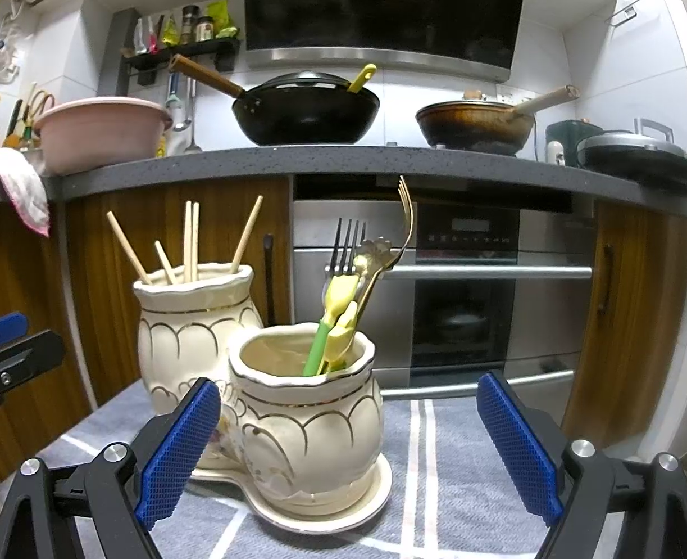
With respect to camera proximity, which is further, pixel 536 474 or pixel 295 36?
pixel 295 36

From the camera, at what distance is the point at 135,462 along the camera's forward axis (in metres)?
0.063

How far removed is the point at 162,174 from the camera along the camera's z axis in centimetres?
48.7

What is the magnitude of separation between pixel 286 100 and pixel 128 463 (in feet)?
2.352

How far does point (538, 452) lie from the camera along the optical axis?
0.064 metres

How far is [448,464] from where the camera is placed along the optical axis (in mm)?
238

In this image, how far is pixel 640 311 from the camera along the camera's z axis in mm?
599

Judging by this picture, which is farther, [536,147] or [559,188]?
[536,147]

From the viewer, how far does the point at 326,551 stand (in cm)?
16.3

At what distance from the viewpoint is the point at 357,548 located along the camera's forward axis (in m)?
0.165

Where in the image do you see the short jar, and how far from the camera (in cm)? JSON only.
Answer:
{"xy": [310, 396], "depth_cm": 15.3}

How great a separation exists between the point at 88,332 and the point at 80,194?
27.8 cm

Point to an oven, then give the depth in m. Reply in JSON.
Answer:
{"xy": [462, 307], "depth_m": 0.576}

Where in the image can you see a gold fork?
(408, 217)

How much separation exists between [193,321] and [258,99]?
619 mm

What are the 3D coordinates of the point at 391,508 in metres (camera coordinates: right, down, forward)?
(0.032, 0.156, 0.198)

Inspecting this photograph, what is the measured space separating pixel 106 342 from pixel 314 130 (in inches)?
24.75

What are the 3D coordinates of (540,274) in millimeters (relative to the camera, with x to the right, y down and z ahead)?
(337, -10, 527)

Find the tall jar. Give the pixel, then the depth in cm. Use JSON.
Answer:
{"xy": [192, 329], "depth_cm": 18.5}

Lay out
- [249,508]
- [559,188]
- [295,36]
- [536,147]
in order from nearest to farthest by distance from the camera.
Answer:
[249,508], [559,188], [295,36], [536,147]

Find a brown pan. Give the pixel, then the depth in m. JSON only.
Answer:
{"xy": [473, 124], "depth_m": 0.714}

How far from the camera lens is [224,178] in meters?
0.506
